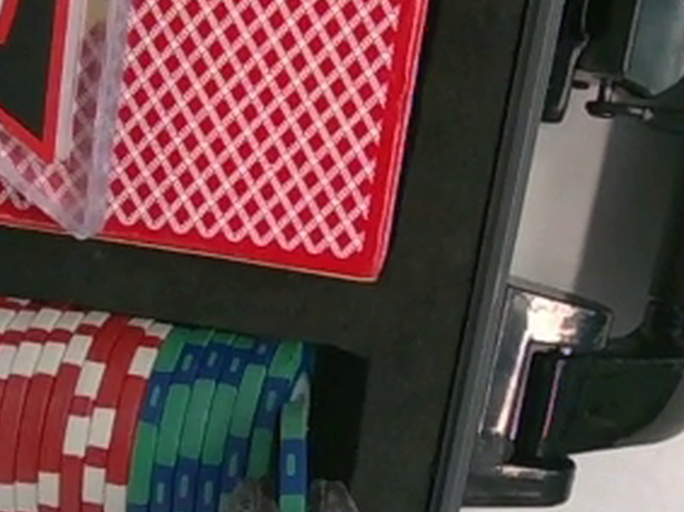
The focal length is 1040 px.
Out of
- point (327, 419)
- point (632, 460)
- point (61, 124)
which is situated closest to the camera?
point (61, 124)

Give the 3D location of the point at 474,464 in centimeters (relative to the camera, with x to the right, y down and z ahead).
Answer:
(2.1, 3.3, 16.3)

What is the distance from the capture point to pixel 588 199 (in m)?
0.205

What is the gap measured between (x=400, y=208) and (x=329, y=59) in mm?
25

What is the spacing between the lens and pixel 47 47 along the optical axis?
0.458ft

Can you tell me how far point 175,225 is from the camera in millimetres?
151

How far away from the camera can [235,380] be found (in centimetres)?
15.3

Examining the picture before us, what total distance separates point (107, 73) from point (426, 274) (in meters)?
0.054

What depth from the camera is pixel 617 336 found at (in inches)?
8.14

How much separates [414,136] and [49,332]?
62 mm

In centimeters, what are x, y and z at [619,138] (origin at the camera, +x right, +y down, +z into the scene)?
(5.3, -2.2, 20.3)

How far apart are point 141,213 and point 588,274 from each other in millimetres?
96

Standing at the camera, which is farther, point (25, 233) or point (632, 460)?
point (632, 460)

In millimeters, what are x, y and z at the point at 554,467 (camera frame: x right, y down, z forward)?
(35, 35, 168)

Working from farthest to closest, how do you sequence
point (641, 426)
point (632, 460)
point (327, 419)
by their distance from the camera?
point (632, 460)
point (641, 426)
point (327, 419)

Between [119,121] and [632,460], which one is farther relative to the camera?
[632,460]

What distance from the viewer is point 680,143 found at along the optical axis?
199 mm

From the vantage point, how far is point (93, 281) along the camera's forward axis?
0.160m

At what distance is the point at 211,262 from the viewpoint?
0.523ft

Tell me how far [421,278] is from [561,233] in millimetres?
58

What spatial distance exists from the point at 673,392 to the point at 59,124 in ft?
0.374

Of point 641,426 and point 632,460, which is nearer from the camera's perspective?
point 641,426

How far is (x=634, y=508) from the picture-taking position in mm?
214
